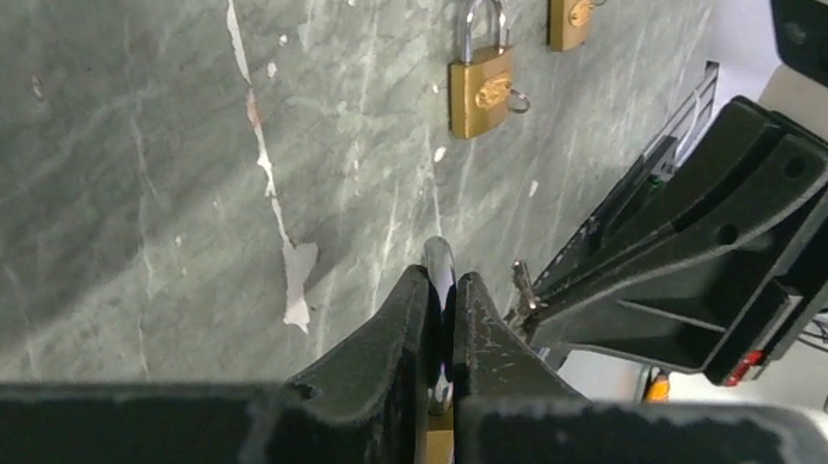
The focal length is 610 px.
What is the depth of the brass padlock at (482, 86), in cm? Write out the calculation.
Physical size ≈ 5.1 cm
Edge pixels: (464, 10), (493, 128)
Size in pixels = √((493 - 464)² + (128 - 10)²) = 122 px
Depth = focal length · physical size / size in pixels = 610 · 5.1 / 122 = 25.5 cm
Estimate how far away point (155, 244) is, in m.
0.151
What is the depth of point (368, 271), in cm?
23.3
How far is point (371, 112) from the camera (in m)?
0.209
